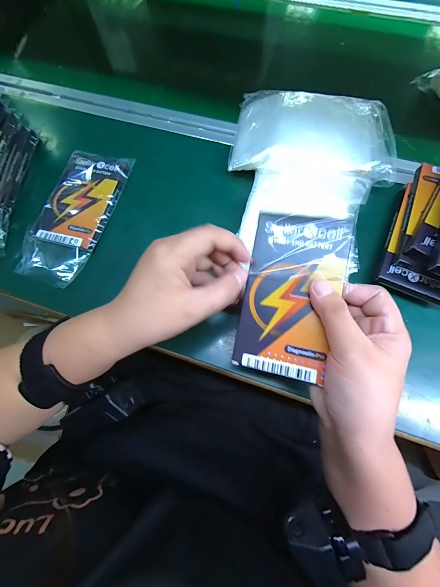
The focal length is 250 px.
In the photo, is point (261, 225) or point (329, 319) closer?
point (329, 319)

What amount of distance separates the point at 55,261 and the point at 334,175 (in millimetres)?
353

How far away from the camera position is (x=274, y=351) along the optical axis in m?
0.208

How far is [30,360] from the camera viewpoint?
206 millimetres

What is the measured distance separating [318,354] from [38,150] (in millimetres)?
487

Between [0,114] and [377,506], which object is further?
[0,114]

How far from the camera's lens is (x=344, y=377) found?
0.568 feet

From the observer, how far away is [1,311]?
0.752m

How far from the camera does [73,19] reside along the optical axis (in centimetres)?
65.4

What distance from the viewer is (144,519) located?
174mm

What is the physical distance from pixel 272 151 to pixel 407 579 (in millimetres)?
398

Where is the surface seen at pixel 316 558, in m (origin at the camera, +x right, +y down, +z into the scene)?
(0.070, 0.191, 0.184)

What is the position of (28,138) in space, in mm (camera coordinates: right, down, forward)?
(-282, -228, 368)

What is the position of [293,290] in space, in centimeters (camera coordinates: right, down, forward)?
(6.2, -0.3, 21.0)

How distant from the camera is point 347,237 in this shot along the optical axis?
0.199 m

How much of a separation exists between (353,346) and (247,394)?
0.764 ft

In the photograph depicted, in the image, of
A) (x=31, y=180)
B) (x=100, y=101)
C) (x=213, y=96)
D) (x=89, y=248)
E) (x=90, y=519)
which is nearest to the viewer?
(x=90, y=519)

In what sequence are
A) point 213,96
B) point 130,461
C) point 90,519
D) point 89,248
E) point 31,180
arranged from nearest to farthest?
point 90,519 → point 130,461 → point 89,248 → point 31,180 → point 213,96

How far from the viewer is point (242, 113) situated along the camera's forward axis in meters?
0.353

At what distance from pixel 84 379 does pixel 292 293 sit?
19.2cm

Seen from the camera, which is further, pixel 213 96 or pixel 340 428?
pixel 213 96

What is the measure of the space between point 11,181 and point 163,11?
65.5 centimetres

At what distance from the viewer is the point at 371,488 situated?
0.173 metres
